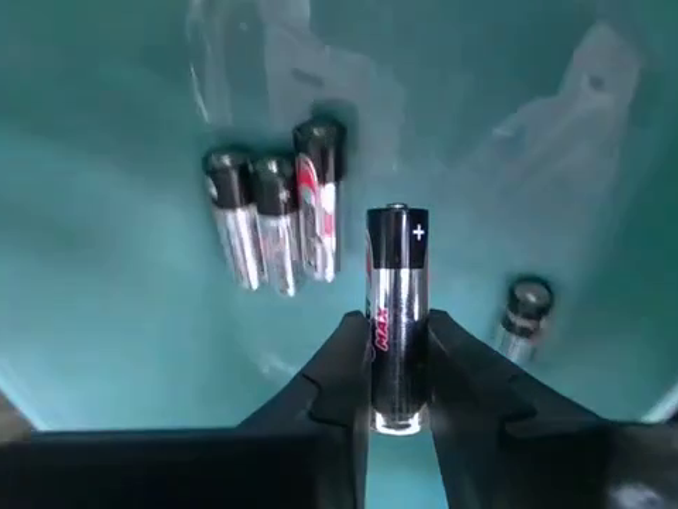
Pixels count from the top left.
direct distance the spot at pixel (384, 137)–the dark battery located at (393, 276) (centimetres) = 4.8
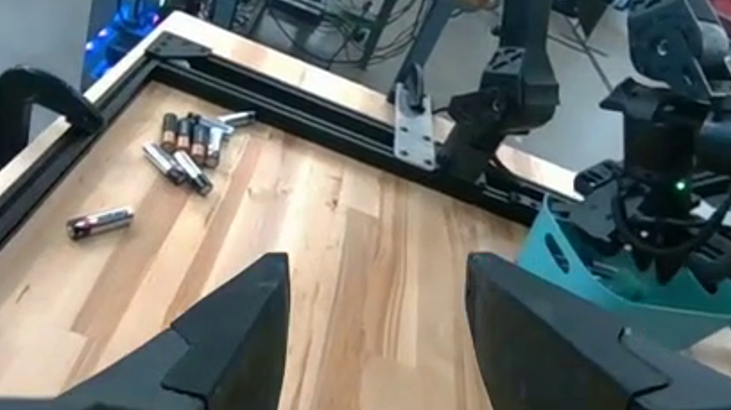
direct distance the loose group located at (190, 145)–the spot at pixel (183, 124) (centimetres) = 3.0
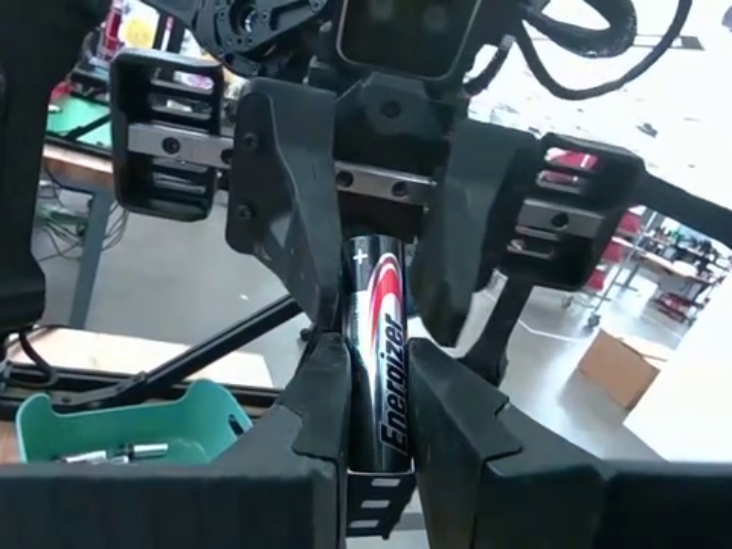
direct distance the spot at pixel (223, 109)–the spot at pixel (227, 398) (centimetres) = 41.2
